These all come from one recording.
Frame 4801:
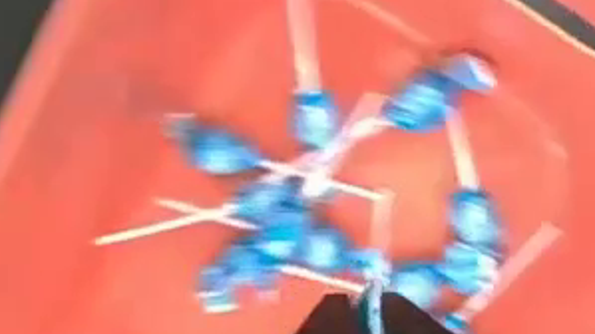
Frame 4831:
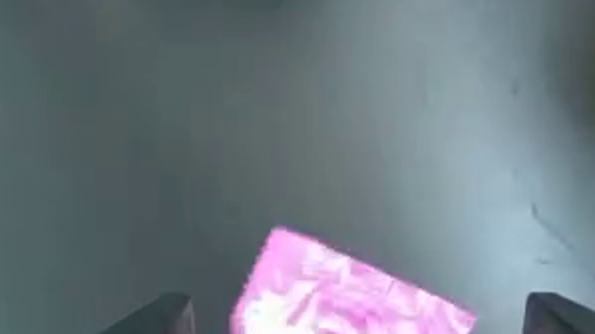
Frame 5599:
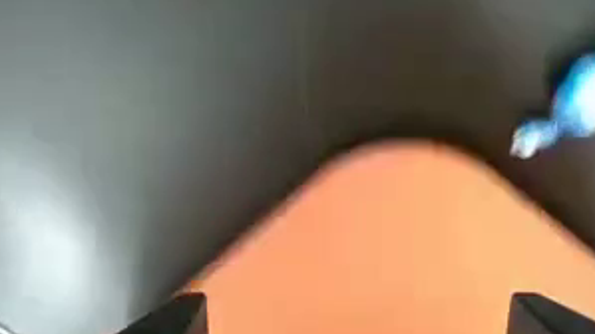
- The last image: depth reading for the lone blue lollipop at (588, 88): 0.213 m
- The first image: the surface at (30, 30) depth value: 0.280 m
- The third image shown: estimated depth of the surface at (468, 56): 0.219 m
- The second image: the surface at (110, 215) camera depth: 0.267 m
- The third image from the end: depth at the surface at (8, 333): 0.236 m
